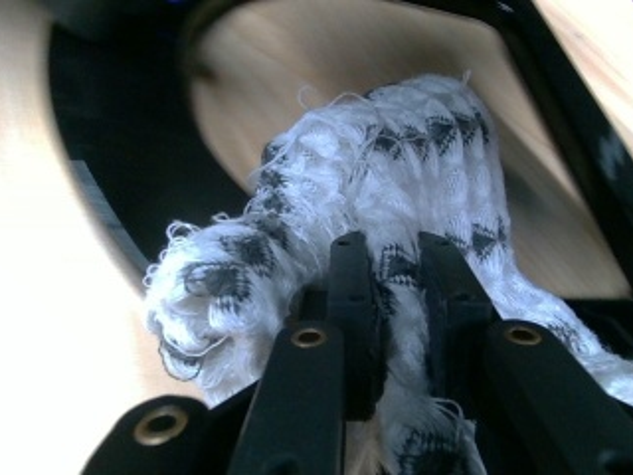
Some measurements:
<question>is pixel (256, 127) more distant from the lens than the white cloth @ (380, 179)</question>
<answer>yes</answer>
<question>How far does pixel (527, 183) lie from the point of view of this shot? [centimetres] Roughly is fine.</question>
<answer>Somewhere near 18 cm.</answer>
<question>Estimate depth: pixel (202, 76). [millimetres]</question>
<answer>171 mm, roughly.</answer>
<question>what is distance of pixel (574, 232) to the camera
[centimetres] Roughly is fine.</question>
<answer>About 17 cm.</answer>
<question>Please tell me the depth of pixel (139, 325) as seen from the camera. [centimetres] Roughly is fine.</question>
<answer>About 11 cm.</answer>
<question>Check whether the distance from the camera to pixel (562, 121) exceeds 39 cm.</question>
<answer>no</answer>
